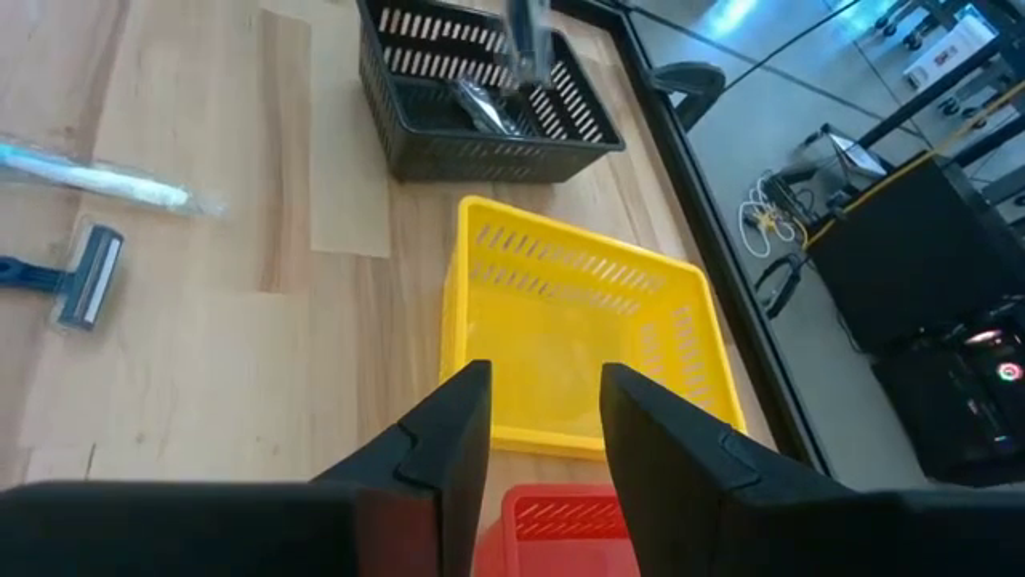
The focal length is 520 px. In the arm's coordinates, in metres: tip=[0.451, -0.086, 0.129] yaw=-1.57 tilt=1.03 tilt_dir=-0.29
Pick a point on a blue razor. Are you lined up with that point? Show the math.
Blue razor: at (80, 286)
Where the gripper would land if it went straight down: (384, 510)
Error right in the image: about -0.129 m
Error up in the image: about 0.063 m
Image right, in the arm's axes = (cos(yaw), sin(yaw)) = (cos(-1.57), sin(-1.57)) = (0.001, -1.000)
Image up, in the arm's axes = (-sin(yaw), cos(yaw)) = (1.000, 0.001)
Move = error right * image right + error up * image up = -0.129 * (0.001, -1.000) + 0.063 * (1.000, 0.001) = (0.063, 0.129) m
New position = tip + move = (0.451, -0.086) + (0.063, 0.129) = (0.514, 0.043) m
Length of the move = sqrt(0.063^2 + 0.129^2) = 0.144 m
Lined up (within 0.02 m)? 0.144 >= 0.02, so no
